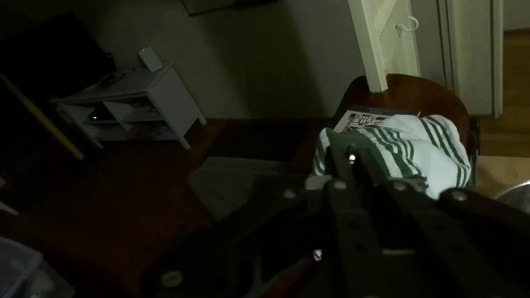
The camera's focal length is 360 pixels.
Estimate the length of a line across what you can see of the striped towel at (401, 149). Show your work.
Physical size: about 24.0 cm
Opposite edges: (319, 134), (469, 163)
Size in pixels = sqrt((469 - 319)^2 + (163 - 134)^2) = 153 px
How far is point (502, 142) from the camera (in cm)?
189.9
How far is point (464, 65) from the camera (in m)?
1.97
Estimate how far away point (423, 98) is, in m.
0.76
